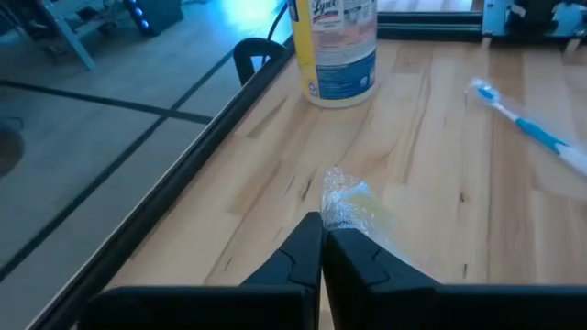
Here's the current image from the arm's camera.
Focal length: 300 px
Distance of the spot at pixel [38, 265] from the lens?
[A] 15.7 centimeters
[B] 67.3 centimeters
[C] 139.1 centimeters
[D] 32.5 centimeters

[C] 139.1 centimeters

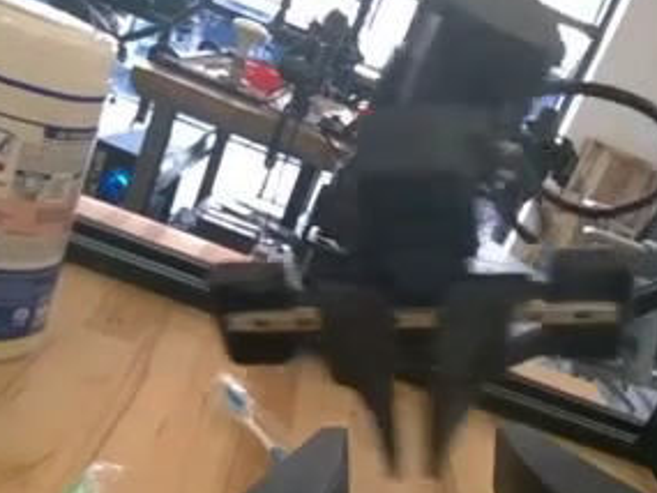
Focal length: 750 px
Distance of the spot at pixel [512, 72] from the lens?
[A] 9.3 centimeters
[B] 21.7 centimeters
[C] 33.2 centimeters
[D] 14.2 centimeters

[C] 33.2 centimeters

